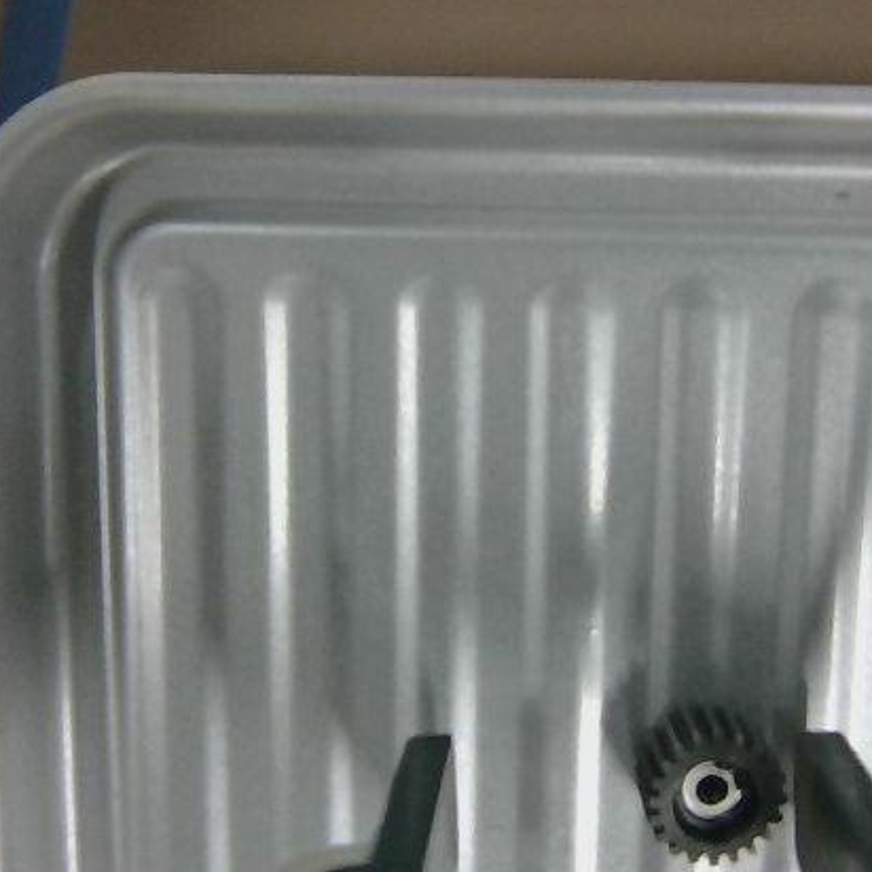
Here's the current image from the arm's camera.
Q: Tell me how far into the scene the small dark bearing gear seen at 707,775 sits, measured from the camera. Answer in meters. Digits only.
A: 0.148
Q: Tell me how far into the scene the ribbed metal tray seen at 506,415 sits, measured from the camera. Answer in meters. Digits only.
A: 0.151
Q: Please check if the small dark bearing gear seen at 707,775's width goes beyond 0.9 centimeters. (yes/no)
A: Yes.
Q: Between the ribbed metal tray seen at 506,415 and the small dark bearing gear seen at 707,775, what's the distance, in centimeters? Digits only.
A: 6.3
